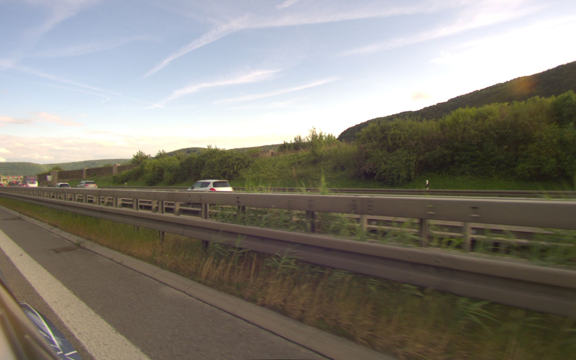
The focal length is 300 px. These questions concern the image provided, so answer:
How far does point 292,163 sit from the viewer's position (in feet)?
116

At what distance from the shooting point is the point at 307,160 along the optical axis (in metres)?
34.5

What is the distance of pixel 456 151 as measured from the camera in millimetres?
22011

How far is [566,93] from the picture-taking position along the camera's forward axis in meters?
20.4

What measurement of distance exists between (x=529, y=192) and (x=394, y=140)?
12332 mm

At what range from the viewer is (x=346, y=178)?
27.8 metres

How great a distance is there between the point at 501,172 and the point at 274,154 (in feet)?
86.0

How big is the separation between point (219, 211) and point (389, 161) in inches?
802

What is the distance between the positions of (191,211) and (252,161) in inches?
1353

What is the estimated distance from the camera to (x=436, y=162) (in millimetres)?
22562

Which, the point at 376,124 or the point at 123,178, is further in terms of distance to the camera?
the point at 123,178

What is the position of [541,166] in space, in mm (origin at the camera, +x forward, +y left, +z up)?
(17988, -15503, 706)

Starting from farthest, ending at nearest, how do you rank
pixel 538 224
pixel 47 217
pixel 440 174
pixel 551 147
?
pixel 440 174, pixel 551 147, pixel 47 217, pixel 538 224

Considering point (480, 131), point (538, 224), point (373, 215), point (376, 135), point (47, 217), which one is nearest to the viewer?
point (538, 224)

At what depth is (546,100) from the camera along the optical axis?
21419 mm

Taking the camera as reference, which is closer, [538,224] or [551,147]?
[538,224]

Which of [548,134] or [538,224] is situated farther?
[548,134]

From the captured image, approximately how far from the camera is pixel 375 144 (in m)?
26.0

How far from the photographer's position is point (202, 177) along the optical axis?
40.4m

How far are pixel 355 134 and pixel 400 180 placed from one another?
11.8m

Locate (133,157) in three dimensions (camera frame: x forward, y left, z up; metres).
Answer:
(74.38, 37.21, 5.26)

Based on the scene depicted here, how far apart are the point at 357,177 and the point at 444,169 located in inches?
282

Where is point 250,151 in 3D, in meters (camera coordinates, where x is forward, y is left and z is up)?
(48.69, 5.45, 4.41)
